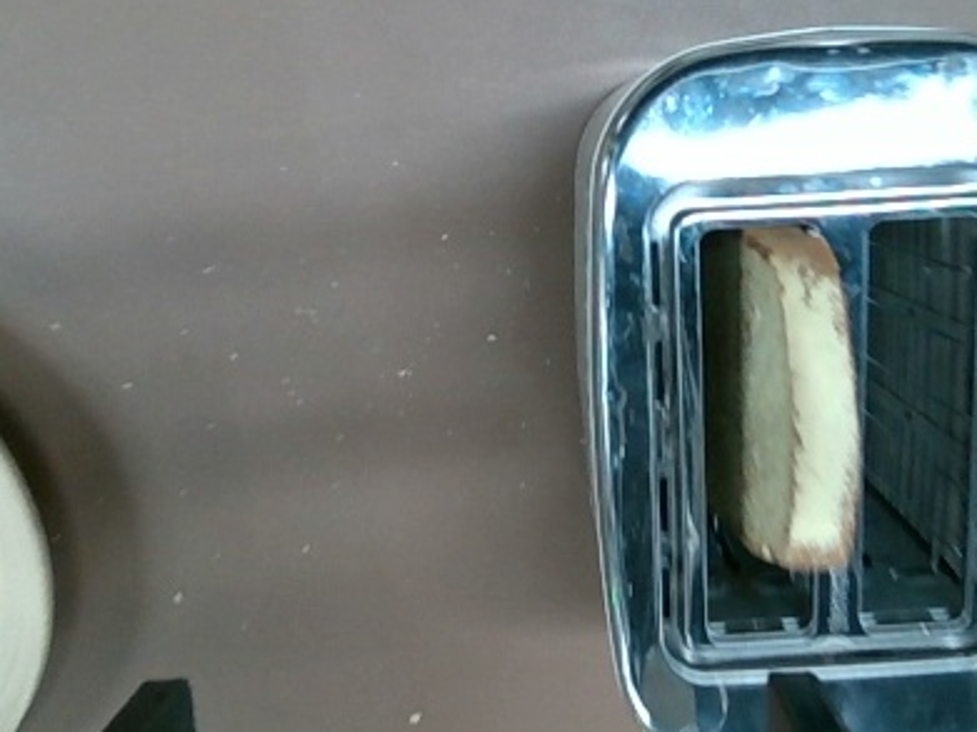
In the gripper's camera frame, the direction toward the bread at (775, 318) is up.
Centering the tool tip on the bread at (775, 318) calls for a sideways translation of 79 mm right.
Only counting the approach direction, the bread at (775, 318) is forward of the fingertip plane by 125 mm.
